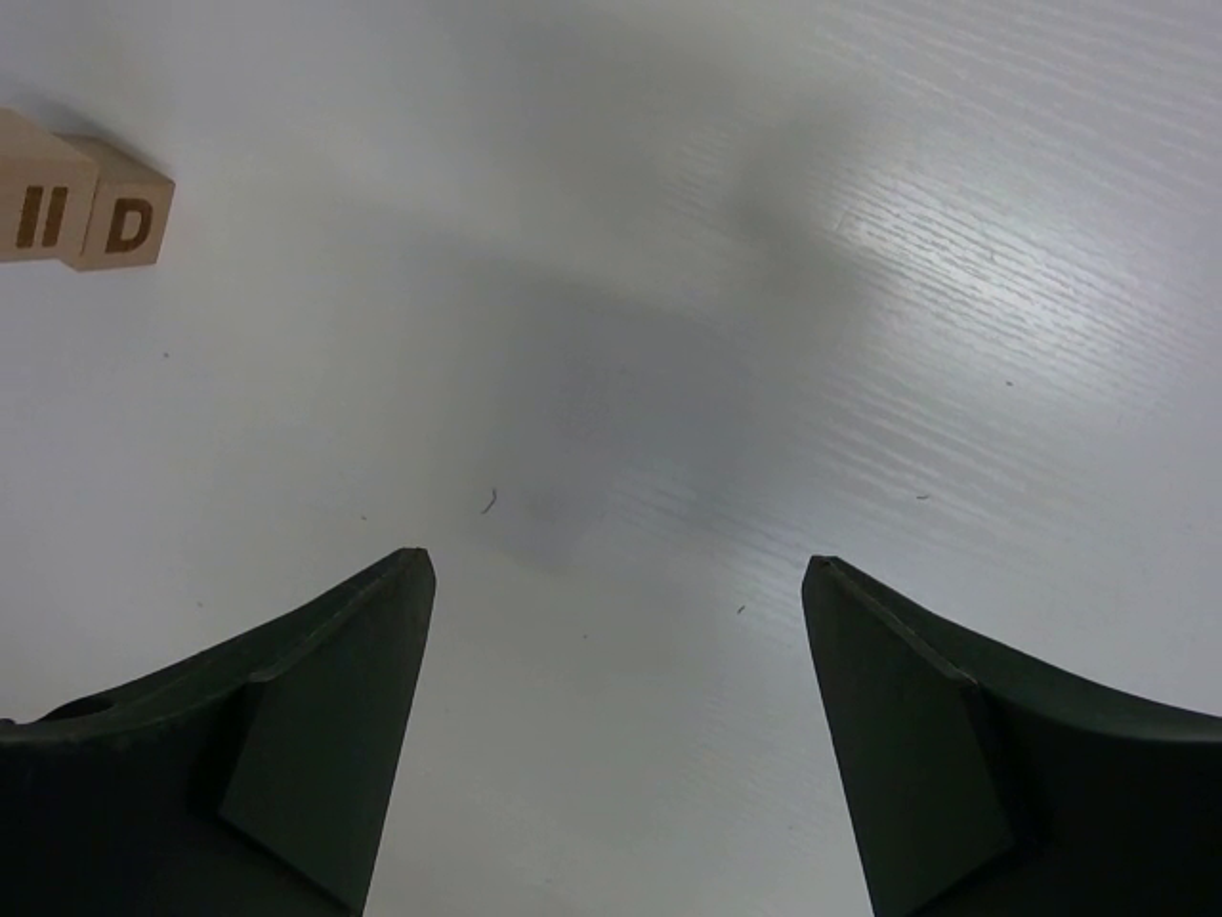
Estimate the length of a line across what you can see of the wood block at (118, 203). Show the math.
Physical span ≈ 3.6 cm
Opposite edges: (118, 149), (119, 265)
Apparent span = √((119 − 118)² + (265 − 149)²) = 116 px
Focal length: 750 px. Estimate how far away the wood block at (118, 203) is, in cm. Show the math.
Depth = focal length × physical span / apparent span = 750 × 3.6 / 116 = 23.3 cm
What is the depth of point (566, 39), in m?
0.20
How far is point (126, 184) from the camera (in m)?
0.22
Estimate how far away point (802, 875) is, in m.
0.28
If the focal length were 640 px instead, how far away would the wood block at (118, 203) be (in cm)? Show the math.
Depth = focal length × physical span / apparent span = 640 × 3.6 / 116 = 19.9 cm
